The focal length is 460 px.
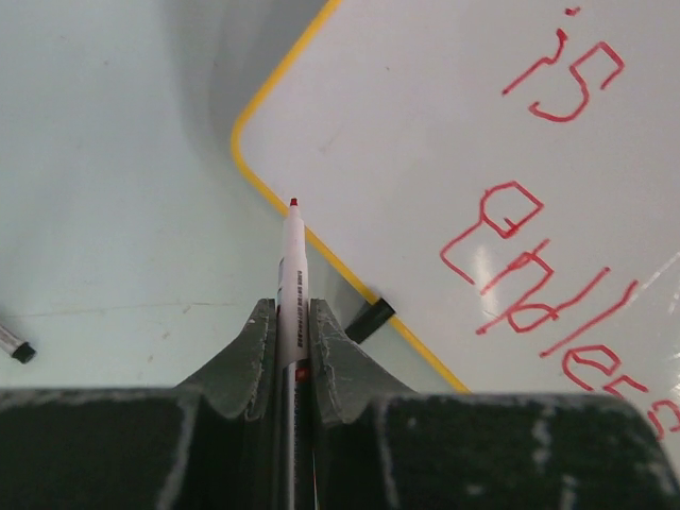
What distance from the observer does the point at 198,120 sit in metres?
0.31

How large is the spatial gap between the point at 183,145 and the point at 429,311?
0.20 meters

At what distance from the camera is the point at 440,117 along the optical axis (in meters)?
0.25

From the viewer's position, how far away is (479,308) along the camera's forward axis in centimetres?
27.5

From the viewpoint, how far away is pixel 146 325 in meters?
0.26

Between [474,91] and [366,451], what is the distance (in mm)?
245

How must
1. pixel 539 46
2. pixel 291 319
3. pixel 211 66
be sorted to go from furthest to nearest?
pixel 211 66 → pixel 539 46 → pixel 291 319

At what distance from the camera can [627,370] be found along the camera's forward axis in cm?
26.6

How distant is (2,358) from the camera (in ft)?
0.74

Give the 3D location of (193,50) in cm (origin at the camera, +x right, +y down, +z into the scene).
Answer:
(-10.9, -15.2, 33.0)

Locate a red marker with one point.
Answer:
[291,267]

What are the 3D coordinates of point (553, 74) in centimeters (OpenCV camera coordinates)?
(10.6, -9.1, 23.8)

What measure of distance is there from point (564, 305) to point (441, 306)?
66 millimetres

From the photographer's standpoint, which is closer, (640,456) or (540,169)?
(640,456)

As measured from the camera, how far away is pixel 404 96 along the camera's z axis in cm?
25.5

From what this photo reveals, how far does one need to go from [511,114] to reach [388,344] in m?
0.16

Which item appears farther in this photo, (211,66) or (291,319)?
(211,66)

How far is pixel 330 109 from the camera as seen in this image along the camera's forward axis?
10.47 inches
